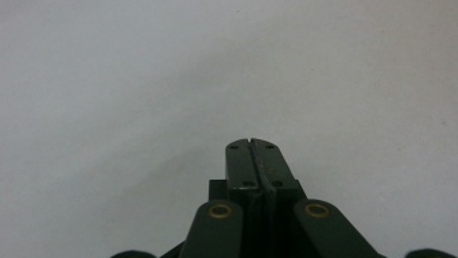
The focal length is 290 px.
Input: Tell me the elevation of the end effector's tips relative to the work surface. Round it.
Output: Approximately 2 cm
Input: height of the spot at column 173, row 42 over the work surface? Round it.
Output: Approximately 0 cm
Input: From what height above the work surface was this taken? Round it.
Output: Approximately 13 cm
